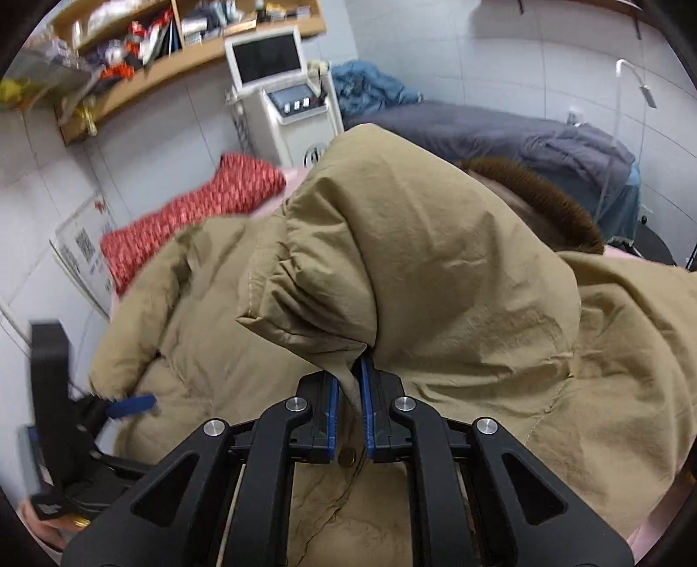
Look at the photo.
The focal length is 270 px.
- the sleeve at (392, 244) camera range (meters): 0.10
- the surface at (371, 179) to the surface at (404, 322) dist (meters): 0.06
- the surface at (546, 381) camera distance (meters): 0.11
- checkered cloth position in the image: checkered cloth not visible
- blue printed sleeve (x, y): not in frame
